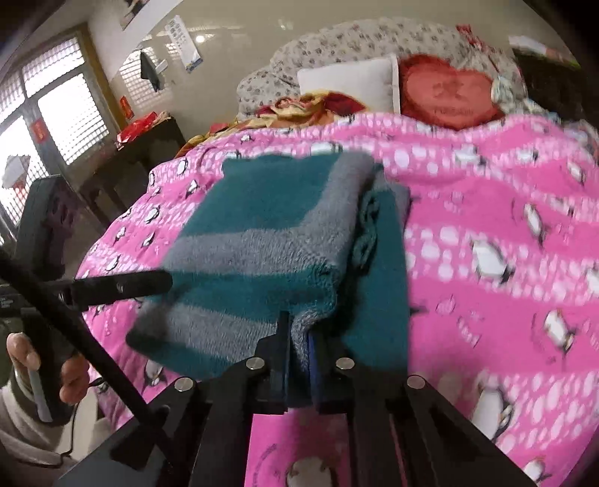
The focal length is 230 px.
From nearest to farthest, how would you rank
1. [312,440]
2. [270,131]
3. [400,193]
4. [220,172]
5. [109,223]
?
[312,440], [400,193], [220,172], [270,131], [109,223]

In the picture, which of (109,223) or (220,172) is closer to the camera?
(220,172)

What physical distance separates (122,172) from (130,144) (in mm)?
247

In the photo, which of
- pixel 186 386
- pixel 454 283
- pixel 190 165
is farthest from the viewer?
pixel 190 165

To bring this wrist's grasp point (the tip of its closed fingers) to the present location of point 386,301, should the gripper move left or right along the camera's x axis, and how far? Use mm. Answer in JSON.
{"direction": "right", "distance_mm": 52}

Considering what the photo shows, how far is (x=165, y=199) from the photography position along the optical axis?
1.451ft

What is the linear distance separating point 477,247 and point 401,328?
125mm

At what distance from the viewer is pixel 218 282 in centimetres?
13.5

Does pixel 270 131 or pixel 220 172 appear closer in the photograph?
pixel 220 172

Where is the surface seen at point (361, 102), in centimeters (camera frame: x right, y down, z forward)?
(20.8, -48.6, 57.7)

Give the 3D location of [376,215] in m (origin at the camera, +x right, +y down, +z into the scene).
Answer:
(0.062, -0.032, 0.166)

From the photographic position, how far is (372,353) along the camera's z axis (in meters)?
0.107

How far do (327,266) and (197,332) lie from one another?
9.0 centimetres

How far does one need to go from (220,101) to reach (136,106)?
1229 millimetres

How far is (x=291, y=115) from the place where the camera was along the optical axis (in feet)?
2.276

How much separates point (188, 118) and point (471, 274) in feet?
6.797

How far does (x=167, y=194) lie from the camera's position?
458 millimetres

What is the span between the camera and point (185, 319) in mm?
136

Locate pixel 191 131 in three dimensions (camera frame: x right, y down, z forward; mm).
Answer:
(-886, -1083, 1610)

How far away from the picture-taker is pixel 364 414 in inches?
2.02

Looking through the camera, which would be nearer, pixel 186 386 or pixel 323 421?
pixel 186 386

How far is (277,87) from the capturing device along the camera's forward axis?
829 mm

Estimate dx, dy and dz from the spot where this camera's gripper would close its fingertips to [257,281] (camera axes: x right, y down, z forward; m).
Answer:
(-0.022, -0.024, -0.006)

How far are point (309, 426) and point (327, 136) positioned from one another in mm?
535

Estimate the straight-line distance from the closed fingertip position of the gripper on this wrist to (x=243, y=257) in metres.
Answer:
0.048

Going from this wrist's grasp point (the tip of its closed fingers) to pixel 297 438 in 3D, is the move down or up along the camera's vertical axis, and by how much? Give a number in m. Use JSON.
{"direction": "down", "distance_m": 0.078}

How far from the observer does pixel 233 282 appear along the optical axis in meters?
0.130
